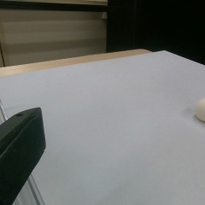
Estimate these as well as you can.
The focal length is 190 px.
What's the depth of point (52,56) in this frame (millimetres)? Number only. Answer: 1618
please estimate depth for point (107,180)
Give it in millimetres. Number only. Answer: 197
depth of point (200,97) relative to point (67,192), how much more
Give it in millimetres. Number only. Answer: 190
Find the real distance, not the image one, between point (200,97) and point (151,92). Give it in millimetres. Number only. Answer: 103
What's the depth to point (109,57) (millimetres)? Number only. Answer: 600
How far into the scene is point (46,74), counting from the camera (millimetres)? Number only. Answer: 405
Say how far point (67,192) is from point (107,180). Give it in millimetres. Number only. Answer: 43
